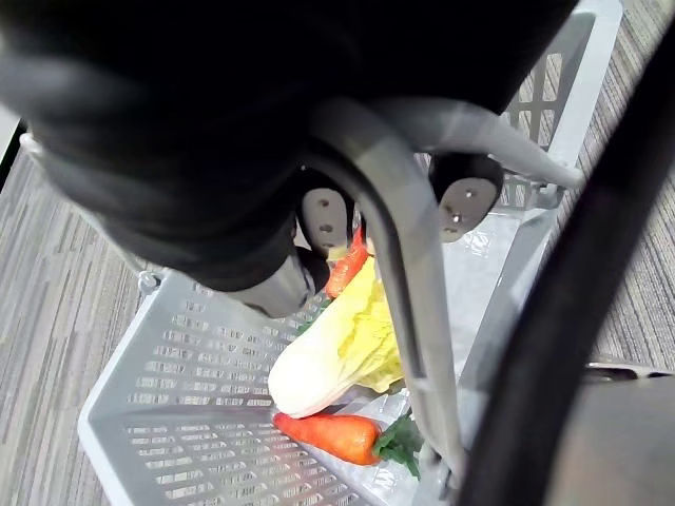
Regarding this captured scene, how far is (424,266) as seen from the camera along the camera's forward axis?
6.9 cm

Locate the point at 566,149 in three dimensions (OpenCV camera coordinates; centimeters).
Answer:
(12.5, -6.1, 16.6)

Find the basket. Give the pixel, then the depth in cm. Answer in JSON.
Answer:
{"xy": [158, 390], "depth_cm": 29.2}

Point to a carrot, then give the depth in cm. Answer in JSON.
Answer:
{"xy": [332, 433], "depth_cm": 32.6}

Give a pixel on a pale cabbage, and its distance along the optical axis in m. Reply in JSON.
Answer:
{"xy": [338, 353], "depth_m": 0.317}

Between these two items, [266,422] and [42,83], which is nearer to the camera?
[42,83]

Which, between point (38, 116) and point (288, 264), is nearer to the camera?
point (38, 116)

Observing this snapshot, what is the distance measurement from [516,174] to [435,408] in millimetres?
82

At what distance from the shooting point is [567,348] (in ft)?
0.300

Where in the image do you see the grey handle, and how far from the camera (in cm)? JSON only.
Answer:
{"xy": [406, 307], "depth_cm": 7.6}

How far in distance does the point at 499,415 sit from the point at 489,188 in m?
0.067

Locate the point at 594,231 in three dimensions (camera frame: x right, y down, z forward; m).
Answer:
(0.065, -0.008, 0.078)

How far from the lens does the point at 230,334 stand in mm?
329

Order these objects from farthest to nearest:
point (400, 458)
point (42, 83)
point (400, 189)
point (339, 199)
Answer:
point (400, 458) > point (339, 199) > point (400, 189) > point (42, 83)

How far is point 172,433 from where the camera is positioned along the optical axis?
27.4 cm

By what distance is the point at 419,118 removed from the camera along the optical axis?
6.5 cm

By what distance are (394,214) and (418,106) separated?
0.022 metres

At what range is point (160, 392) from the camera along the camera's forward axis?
29.3 centimetres

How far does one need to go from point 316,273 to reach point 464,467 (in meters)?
0.087

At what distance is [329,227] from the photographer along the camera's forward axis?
0.100m

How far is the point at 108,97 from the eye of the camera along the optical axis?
0.043 m
